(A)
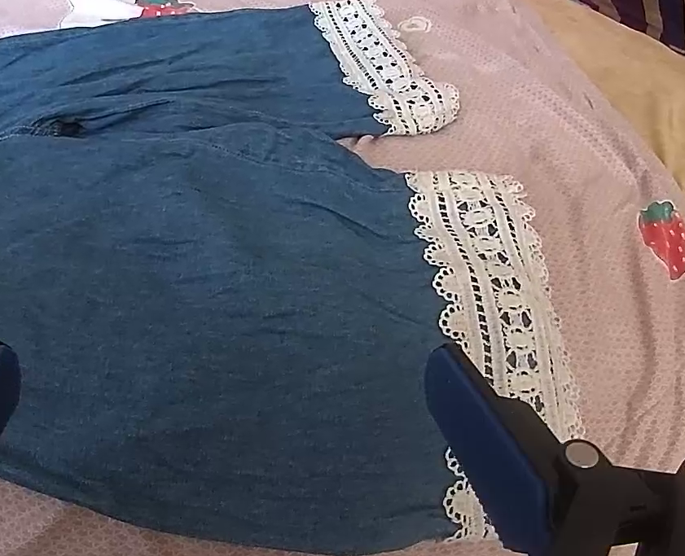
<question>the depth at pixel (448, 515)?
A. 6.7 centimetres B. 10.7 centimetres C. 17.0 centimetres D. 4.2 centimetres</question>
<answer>C.</answer>
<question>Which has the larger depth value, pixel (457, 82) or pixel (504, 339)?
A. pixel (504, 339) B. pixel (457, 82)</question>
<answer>B.</answer>
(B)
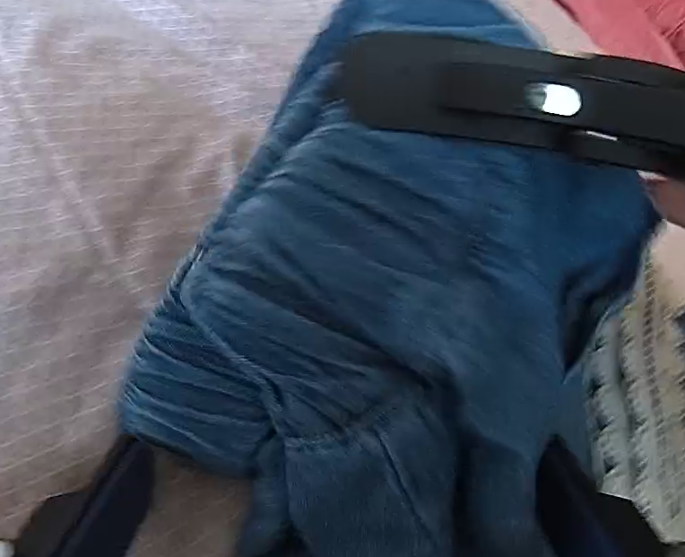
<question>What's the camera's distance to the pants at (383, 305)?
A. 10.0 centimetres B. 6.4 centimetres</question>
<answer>A.</answer>
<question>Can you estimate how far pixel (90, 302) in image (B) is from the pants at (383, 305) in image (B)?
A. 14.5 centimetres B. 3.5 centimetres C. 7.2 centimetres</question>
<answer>C.</answer>
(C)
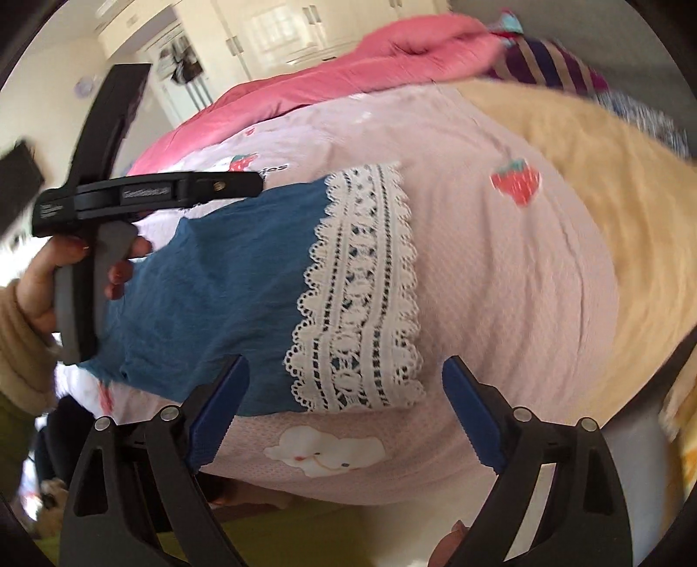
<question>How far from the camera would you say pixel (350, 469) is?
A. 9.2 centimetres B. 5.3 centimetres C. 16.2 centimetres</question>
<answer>C.</answer>
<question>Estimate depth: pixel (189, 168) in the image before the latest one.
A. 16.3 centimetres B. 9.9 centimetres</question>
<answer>A.</answer>
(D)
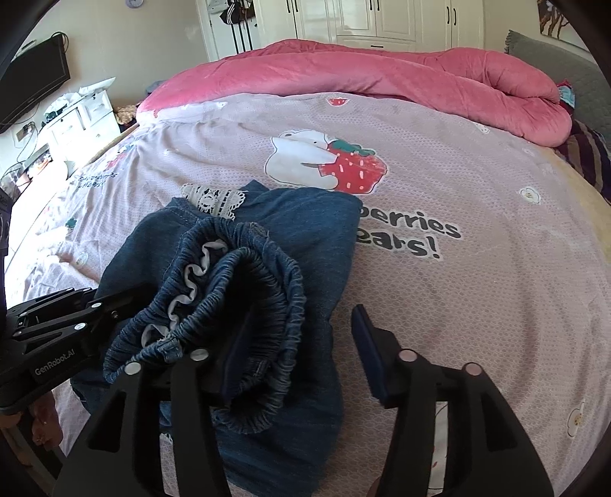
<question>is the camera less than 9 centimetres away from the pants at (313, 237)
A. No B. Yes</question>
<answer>A.</answer>
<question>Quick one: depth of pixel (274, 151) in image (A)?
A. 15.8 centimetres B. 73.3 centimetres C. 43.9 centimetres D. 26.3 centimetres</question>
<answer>D.</answer>
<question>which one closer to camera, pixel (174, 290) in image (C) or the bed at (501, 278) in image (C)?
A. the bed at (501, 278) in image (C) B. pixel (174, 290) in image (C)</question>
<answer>A.</answer>
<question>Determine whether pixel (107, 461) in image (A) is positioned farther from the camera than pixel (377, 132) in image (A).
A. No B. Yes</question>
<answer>A.</answer>
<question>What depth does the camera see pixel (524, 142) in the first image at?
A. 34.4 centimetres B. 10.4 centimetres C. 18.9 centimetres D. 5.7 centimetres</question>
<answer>A.</answer>
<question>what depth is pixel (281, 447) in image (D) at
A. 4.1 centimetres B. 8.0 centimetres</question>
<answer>B.</answer>
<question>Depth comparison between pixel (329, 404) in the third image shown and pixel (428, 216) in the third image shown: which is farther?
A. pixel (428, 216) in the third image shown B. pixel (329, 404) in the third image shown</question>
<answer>A.</answer>
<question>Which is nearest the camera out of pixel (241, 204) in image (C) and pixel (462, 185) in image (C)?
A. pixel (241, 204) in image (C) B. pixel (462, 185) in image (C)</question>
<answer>B.</answer>
